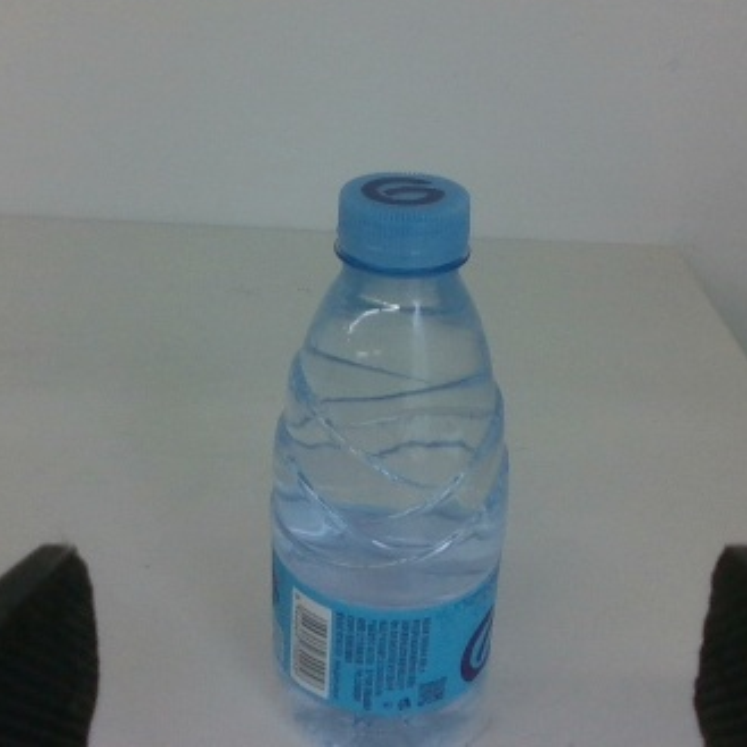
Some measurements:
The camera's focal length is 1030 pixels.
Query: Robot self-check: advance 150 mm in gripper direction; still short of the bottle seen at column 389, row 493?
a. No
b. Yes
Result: a
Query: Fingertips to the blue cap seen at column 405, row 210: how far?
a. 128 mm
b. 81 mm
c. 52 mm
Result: a
